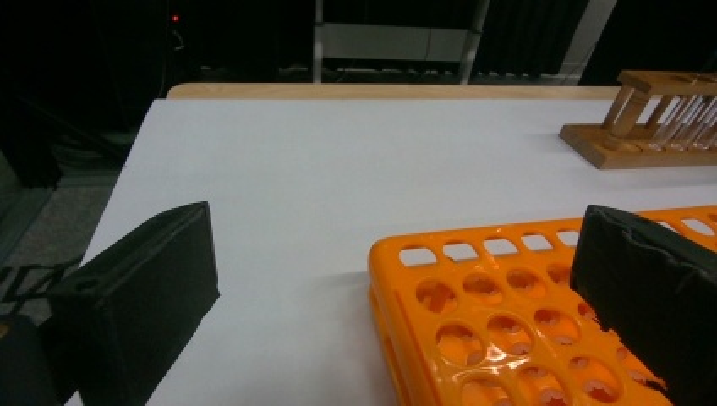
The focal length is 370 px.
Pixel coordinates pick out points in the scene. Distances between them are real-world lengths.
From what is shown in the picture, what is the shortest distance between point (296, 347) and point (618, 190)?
0.317 metres

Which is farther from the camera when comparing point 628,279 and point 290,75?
point 290,75

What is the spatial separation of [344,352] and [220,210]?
0.444 feet

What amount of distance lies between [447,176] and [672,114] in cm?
25.1

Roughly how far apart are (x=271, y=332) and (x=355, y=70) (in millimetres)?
2203

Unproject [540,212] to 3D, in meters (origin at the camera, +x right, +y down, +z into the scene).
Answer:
(0.146, 0.007, 0.295)

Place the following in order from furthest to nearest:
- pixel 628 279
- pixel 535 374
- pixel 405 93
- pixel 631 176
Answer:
pixel 405 93 → pixel 631 176 → pixel 535 374 → pixel 628 279

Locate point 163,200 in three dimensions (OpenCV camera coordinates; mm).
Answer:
(-139, -3, 261)

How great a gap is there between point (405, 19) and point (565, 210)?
1951mm

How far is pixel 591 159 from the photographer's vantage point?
14.45 inches

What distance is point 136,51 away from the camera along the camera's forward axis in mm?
1202

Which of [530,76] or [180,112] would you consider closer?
[180,112]

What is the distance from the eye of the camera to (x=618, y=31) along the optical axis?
1.289 metres

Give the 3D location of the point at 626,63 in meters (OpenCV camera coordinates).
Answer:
(0.923, -0.484, 1.254)

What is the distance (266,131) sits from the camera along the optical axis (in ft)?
1.157

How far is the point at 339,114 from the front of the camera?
39.6 cm

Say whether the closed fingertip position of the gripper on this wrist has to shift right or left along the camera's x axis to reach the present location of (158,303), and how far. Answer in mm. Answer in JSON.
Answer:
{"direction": "left", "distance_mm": 46}

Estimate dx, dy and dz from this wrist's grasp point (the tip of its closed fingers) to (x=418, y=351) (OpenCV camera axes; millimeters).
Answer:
(13, 48, 24)

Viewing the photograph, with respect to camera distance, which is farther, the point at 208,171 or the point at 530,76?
the point at 530,76

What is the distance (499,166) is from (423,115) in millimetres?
112

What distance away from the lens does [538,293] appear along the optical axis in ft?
0.553

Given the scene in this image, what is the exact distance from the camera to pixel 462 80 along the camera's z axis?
1.876 meters

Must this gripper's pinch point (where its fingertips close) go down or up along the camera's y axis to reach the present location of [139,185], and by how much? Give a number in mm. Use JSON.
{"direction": "up", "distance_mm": 21}

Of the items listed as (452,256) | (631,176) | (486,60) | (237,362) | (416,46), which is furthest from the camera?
(486,60)

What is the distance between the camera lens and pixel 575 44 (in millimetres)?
2522

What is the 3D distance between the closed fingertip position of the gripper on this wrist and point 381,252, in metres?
0.062

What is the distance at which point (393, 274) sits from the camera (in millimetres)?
164
